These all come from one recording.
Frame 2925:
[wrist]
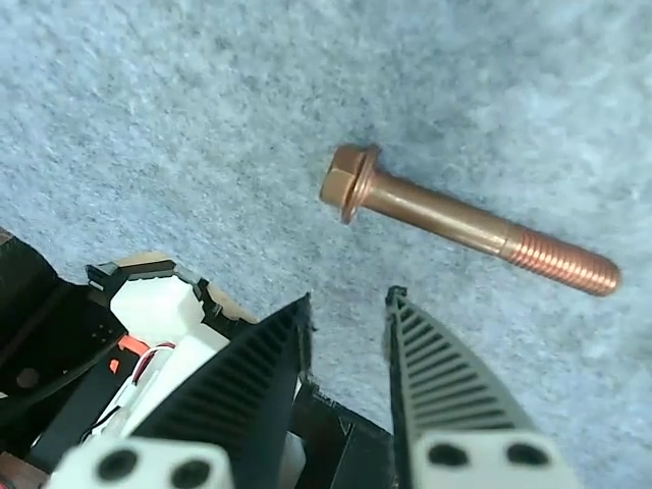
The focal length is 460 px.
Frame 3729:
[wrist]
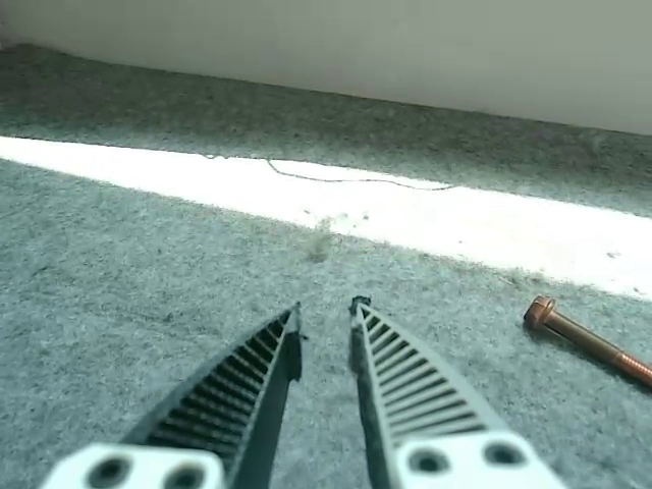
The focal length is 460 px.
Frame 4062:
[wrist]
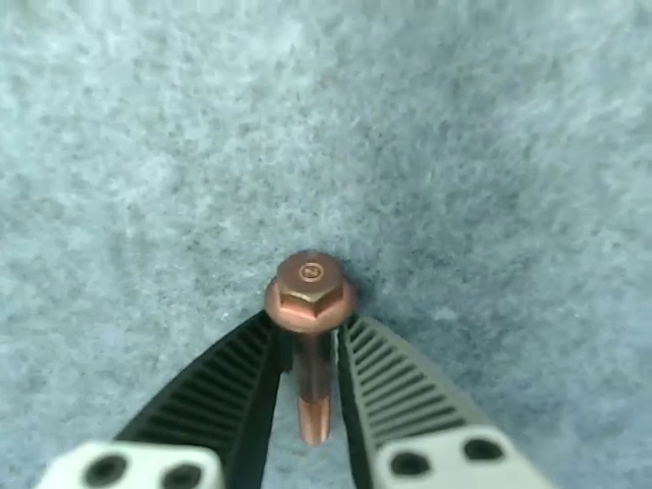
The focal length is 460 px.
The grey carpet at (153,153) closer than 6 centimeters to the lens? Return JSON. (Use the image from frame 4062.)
{"estimate": false}
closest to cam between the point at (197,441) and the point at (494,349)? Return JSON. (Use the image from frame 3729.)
{"estimate": "point at (197,441)"}
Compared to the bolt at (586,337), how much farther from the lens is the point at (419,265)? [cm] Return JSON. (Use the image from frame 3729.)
{"estimate_cm": 4.7}
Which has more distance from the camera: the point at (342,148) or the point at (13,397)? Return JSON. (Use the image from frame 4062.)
{"estimate": "point at (13,397)"}
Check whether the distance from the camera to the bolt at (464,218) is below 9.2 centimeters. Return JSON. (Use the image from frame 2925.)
{"estimate": false}
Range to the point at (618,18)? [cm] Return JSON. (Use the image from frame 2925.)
{"estimate_cm": 7.7}
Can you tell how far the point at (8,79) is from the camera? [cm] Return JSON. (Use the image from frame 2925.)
{"estimate_cm": 15.5}
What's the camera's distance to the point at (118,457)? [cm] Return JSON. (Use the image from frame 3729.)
{"estimate_cm": 7.2}
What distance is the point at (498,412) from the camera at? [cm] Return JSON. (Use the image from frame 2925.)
{"estimate_cm": 8.0}
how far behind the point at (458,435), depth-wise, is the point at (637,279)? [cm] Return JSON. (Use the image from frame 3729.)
{"estimate_cm": 20.1}
